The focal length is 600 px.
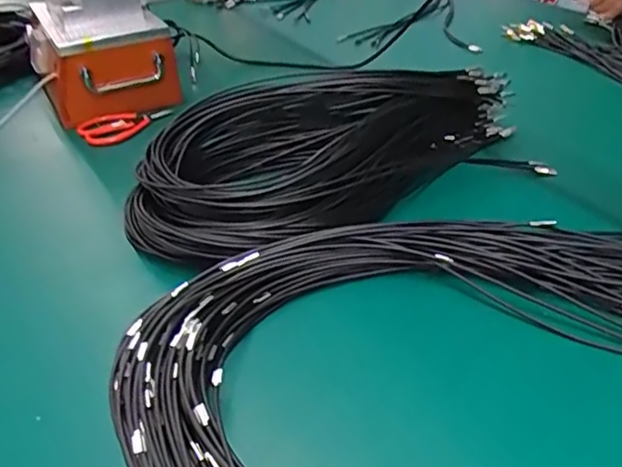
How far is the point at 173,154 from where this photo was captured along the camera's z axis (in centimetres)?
63.3

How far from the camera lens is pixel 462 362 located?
494 millimetres

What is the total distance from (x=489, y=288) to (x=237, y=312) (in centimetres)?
21.8

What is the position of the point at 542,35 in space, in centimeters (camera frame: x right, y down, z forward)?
(41.2, -35.1, 104.1)

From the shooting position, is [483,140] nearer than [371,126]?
No

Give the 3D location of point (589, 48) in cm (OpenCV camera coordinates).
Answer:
(46.9, -31.2, 98.1)

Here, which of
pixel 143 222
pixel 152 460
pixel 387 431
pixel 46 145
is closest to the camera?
pixel 152 460

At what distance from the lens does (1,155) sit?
851mm

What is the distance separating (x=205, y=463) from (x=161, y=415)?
2.04 inches

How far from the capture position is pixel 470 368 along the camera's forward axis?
1.616 feet

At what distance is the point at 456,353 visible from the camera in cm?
49.9

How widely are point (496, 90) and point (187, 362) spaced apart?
1.688 feet

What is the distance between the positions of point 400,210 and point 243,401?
276 mm

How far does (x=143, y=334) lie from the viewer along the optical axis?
46.9 cm

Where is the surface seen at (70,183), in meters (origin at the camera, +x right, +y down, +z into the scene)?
(-0.363, -0.076, 0.920)

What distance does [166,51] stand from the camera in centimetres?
85.3

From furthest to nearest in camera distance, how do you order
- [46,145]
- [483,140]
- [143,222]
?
[46,145] → [483,140] → [143,222]

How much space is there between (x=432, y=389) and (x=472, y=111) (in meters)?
0.394

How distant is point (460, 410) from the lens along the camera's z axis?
1.596 ft

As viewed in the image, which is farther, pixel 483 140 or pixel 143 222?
pixel 483 140

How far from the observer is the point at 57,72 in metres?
0.823

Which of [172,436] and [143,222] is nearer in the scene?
[172,436]

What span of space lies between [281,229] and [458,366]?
20.2 centimetres
